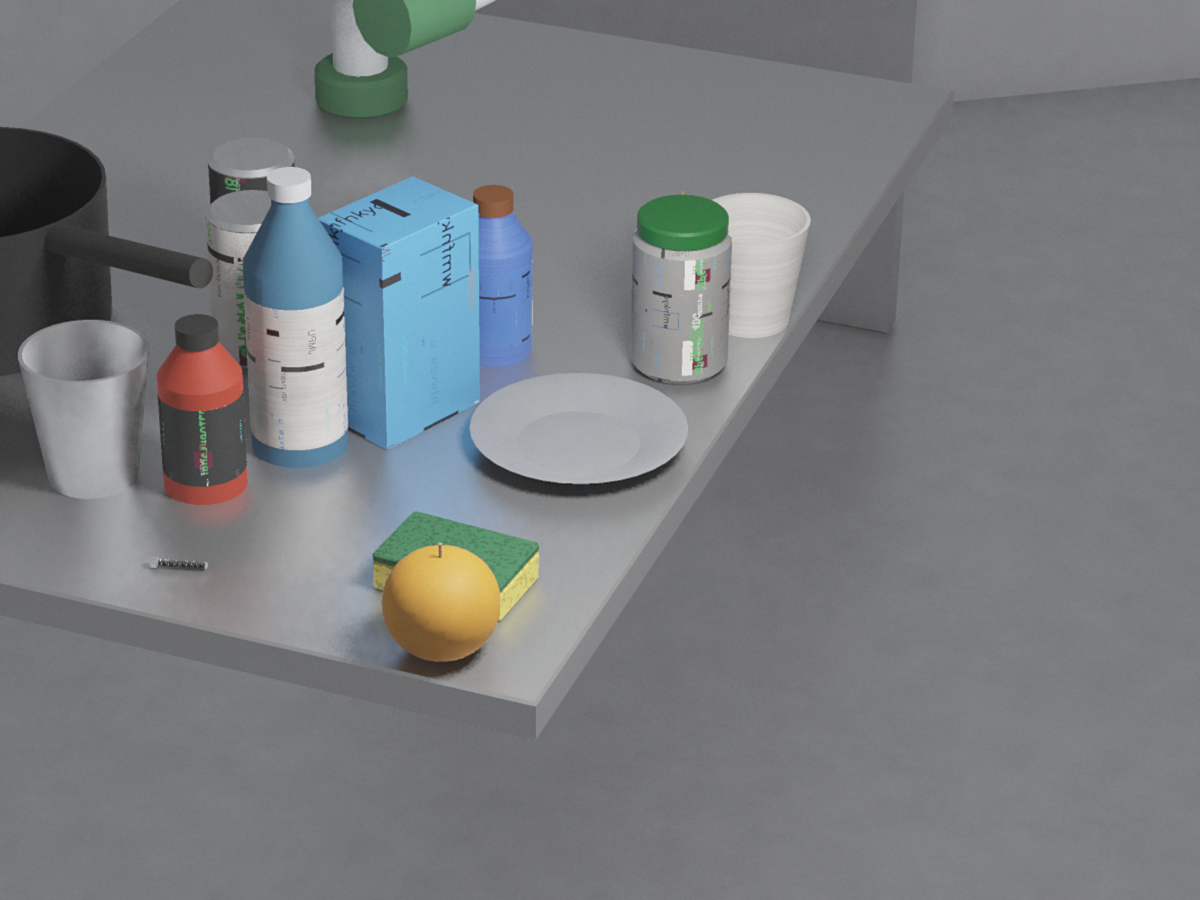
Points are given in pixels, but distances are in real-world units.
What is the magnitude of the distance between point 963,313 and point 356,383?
87.33 inches

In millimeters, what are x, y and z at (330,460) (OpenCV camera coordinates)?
(-194, 8, 2283)

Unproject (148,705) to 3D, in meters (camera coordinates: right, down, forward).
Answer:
(-0.508, 0.288, 3.579)

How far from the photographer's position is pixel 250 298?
2.221m

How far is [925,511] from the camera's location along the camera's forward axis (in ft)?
12.970

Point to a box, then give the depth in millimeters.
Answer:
(408, 308), 2258 millimeters

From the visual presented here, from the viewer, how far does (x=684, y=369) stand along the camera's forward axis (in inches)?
93.43

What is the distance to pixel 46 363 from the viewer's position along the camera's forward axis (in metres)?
2.243

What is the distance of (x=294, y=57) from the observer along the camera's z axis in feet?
9.495

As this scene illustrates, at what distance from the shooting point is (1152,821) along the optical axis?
3.417m

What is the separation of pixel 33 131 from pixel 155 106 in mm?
324

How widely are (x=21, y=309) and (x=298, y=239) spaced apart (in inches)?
10.98

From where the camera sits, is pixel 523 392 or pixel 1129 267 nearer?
pixel 523 392

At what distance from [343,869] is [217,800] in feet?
0.608

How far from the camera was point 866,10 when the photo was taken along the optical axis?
13.516ft

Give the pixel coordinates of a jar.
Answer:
(681,289)

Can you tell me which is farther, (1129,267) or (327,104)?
(1129,267)

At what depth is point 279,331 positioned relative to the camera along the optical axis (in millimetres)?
2219

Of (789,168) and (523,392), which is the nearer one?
(523,392)
